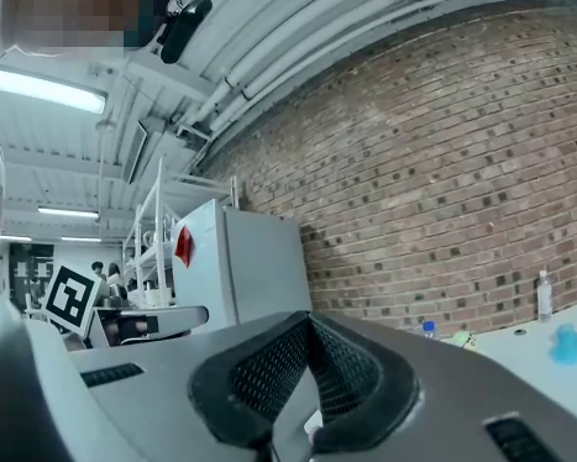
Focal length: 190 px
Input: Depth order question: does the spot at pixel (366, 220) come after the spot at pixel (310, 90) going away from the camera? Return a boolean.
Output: false
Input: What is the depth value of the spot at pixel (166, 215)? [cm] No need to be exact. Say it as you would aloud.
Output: one hundred eleven centimetres
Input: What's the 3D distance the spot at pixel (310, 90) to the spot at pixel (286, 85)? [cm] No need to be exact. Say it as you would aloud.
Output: twenty-five centimetres
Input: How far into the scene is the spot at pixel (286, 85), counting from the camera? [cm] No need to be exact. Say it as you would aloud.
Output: one hundred twenty-five centimetres
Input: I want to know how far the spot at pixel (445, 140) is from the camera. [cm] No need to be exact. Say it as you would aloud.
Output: sixty-four centimetres
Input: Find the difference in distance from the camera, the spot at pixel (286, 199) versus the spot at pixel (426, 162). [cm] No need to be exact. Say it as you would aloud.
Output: fifty-four centimetres
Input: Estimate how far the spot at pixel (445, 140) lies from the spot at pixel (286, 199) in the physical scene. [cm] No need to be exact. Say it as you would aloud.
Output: ninety-eight centimetres
